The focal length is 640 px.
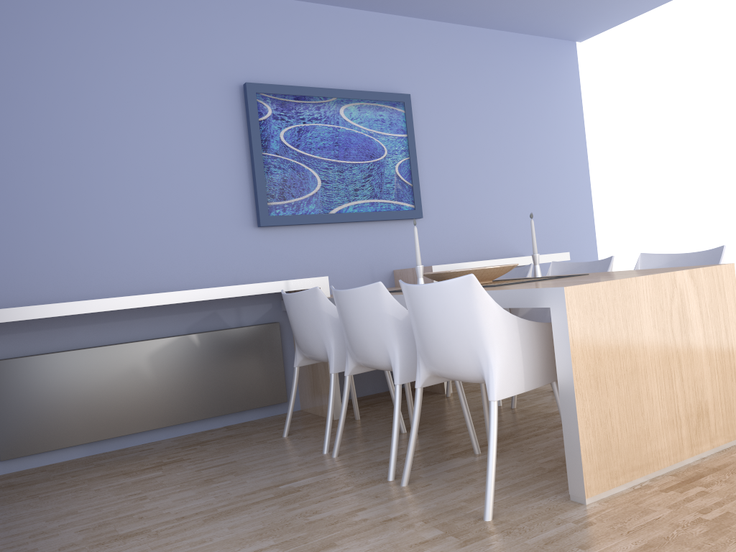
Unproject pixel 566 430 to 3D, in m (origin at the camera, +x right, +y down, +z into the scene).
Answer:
(0.66, 0.52, 2.13)

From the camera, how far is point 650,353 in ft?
7.53

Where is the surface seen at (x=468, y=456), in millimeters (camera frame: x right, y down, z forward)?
(432, 778, 2744)

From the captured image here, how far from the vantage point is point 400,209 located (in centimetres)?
452

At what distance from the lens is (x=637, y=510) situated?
2.00 m

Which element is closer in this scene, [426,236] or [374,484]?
[374,484]

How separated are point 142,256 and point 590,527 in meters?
2.77

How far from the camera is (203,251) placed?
3.85 metres

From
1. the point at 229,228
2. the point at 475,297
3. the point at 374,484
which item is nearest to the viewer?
the point at 475,297

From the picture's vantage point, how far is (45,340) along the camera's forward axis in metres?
3.39

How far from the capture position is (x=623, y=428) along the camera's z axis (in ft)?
7.21

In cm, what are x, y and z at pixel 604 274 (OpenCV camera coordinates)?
(103, 0, 277)

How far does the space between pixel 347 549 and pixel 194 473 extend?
1.23 meters

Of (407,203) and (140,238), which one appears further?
(407,203)

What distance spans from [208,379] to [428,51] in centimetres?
290

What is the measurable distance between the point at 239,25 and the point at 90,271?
180 cm

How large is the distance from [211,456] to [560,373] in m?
1.86

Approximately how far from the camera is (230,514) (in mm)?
2334

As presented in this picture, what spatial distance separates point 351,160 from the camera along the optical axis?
4.33 m

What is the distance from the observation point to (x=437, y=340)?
2.26 m

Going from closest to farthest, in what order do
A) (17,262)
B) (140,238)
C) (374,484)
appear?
(374,484), (17,262), (140,238)

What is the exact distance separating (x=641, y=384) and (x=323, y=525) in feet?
3.98
